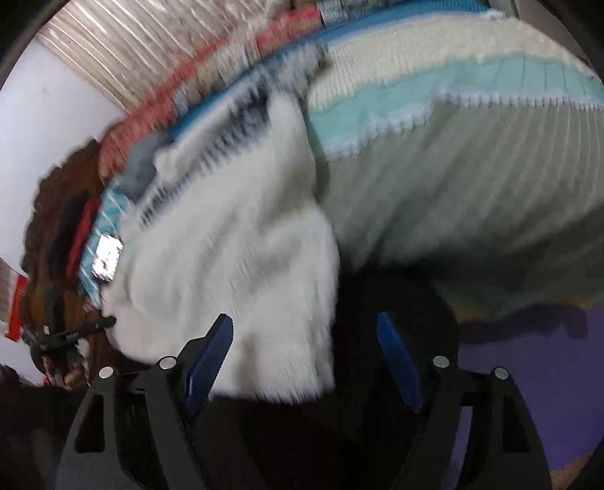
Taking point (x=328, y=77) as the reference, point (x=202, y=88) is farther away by 421 mm.
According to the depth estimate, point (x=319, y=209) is 161 mm from the camera.
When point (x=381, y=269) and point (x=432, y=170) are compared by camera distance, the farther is point (x=381, y=269).
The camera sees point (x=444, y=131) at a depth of 116 mm.
